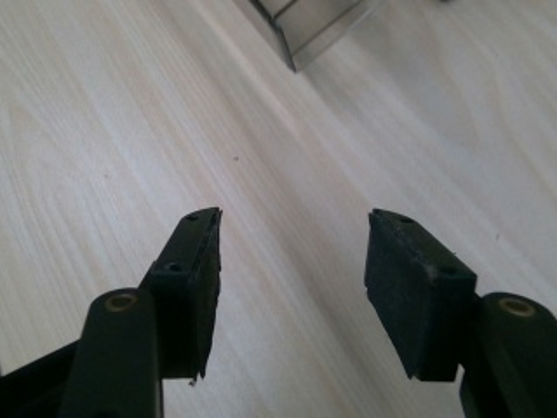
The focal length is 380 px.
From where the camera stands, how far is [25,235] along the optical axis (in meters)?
0.174

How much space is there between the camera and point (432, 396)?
15.1 centimetres

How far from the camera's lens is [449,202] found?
160 millimetres

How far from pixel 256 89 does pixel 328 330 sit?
0.364 feet

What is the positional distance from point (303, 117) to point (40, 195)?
0.131 metres

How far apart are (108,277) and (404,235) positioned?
13.6 cm

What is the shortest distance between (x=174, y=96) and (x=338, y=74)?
0.077 metres

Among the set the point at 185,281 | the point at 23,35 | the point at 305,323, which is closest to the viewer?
the point at 185,281

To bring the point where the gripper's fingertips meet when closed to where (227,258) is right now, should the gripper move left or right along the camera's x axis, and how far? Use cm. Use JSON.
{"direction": "left", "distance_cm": 2.5}

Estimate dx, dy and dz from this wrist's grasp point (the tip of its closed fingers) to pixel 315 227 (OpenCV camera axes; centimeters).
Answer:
(1.3, 0.1, 5.1)

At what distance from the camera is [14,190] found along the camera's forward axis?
178mm

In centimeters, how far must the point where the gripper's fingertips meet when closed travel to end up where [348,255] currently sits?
5.7

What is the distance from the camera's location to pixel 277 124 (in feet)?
0.563

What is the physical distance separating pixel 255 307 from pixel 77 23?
17.0cm

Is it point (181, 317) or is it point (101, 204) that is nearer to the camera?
point (181, 317)

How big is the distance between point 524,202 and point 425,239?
101 mm

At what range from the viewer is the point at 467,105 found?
0.543 ft

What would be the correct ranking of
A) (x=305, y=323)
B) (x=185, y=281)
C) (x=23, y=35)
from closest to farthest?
(x=185, y=281), (x=305, y=323), (x=23, y=35)

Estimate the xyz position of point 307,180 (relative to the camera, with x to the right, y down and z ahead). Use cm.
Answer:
(1.2, -1.3, 16.7)

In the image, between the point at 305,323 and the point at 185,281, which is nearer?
the point at 185,281

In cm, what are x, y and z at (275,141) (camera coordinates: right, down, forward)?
(-0.1, -3.0, 17.1)

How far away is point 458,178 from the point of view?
0.162 meters

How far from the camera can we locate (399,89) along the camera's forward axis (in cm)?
16.9

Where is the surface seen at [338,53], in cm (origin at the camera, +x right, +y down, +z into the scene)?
(2.7, -7.1, 17.5)

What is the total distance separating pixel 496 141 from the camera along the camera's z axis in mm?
162

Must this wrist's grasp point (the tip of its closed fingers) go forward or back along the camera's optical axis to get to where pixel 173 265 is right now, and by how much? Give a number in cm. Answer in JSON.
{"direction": "back", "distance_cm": 4.0}

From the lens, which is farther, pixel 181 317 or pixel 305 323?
pixel 305 323
